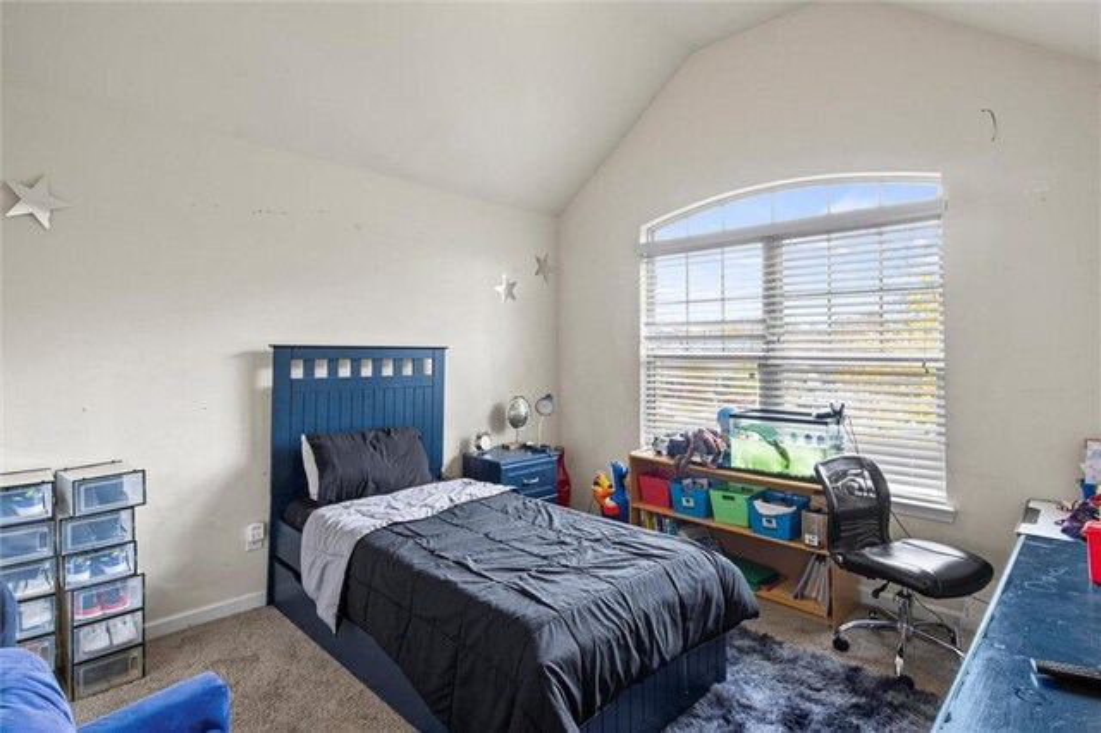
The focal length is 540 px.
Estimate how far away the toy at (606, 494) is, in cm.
380.3
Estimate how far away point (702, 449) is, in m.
3.260
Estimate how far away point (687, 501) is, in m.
3.283
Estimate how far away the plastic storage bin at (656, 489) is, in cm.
347.7
